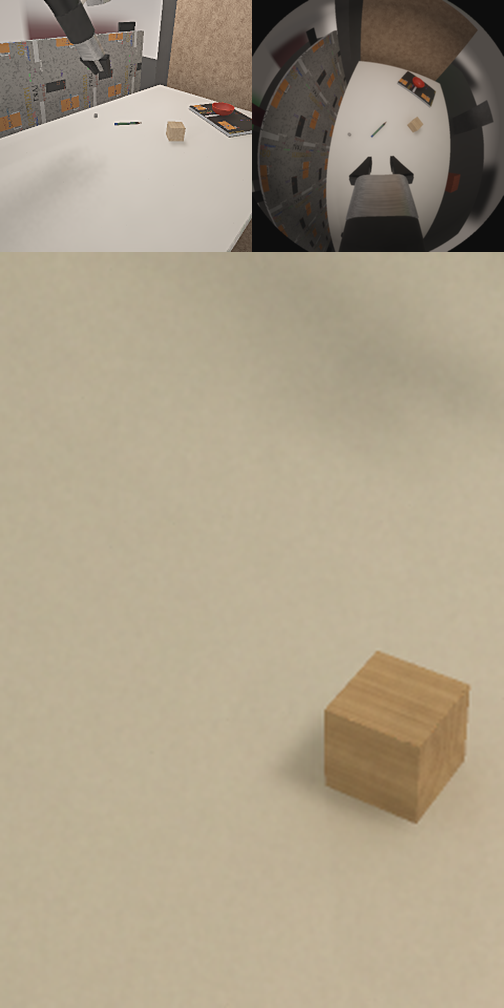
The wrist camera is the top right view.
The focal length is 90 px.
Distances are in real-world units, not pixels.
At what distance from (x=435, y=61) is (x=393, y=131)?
0.639 metres

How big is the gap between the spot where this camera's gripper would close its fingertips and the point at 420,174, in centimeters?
32.6

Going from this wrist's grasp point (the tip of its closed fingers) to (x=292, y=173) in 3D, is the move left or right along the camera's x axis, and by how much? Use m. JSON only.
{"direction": "left", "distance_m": 0.365}

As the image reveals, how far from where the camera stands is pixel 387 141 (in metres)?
0.385

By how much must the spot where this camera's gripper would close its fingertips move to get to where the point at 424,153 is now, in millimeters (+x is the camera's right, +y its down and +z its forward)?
(227, 69, 222)

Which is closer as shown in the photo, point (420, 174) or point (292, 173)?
point (292, 173)

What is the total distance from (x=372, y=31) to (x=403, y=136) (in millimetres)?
665

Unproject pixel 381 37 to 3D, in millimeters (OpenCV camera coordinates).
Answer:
(22, -570, 373)

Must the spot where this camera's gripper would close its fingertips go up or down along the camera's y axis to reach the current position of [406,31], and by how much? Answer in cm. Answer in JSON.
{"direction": "up", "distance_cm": 63.8}

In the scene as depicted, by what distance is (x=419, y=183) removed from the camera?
347 mm

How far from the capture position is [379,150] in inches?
14.57

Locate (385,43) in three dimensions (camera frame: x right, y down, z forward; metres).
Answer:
(0.050, -0.555, 0.412)

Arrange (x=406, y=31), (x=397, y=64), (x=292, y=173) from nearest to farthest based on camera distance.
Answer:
(x=292, y=173)
(x=406, y=31)
(x=397, y=64)

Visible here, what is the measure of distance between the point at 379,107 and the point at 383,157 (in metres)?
0.230

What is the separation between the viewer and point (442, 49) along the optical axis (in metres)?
0.328

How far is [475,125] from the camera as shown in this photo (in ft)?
3.226

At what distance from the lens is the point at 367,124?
39.4 cm

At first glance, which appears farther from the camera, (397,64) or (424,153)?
(397,64)

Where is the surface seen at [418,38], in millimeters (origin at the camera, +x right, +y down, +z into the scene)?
(254, -554, 322)

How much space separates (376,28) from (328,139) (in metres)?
0.846

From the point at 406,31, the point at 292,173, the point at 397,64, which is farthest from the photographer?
the point at 397,64

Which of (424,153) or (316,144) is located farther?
(316,144)

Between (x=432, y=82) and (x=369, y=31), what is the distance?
0.581 metres

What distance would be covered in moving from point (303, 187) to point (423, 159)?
2.086 ft

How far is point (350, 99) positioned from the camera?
1.366ft

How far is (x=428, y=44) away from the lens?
1.134 ft

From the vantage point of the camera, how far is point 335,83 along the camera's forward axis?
1.783 ft
